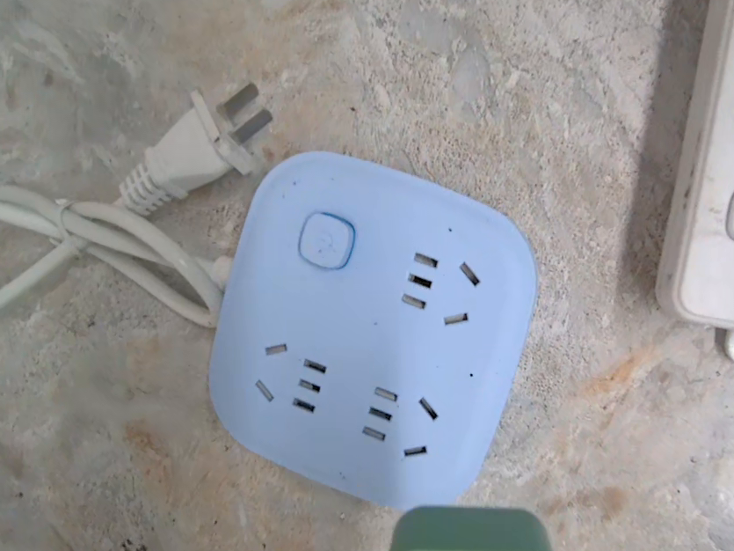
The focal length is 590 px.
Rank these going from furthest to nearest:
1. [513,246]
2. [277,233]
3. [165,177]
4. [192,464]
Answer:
[192,464]
[165,177]
[277,233]
[513,246]

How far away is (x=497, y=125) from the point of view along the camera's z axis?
0.676 ft

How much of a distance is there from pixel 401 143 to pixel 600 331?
95 mm

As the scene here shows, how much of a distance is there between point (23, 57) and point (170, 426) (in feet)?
0.48

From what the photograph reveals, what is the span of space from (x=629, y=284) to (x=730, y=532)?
0.09 meters

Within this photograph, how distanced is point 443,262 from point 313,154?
0.05m

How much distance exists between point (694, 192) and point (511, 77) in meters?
0.07

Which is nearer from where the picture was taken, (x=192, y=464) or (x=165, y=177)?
(x=165, y=177)

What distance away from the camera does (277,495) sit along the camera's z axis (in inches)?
9.14

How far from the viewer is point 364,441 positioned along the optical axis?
190 mm

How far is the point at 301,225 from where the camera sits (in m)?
0.19

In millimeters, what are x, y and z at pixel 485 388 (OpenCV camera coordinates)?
(38, 34, 178)

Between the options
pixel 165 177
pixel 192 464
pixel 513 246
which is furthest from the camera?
pixel 192 464

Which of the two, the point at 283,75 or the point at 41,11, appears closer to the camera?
the point at 283,75

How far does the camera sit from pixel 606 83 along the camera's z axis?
0.20 m

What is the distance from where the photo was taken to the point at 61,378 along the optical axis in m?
0.26

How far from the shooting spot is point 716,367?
0.18 meters

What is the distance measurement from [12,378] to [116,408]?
47 mm

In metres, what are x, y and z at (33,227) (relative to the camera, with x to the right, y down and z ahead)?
(-0.116, -0.015, 0.233)

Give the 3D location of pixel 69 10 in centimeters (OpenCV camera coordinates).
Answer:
(-11.1, -9.4, 25.3)

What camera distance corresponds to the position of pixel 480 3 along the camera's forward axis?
20.7 cm

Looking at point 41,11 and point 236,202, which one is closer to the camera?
point 236,202

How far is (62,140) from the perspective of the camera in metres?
0.26
